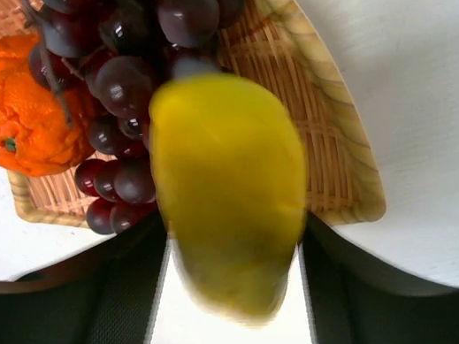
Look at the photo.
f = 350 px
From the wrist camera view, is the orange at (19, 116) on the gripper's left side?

Yep.

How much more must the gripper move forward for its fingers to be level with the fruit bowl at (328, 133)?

1.2 in.

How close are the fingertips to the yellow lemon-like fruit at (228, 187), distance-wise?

1.5 in.

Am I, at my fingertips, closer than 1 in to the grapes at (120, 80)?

Nope.

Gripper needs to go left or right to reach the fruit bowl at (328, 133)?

Right.

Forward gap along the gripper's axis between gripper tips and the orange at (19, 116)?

1.0 in.

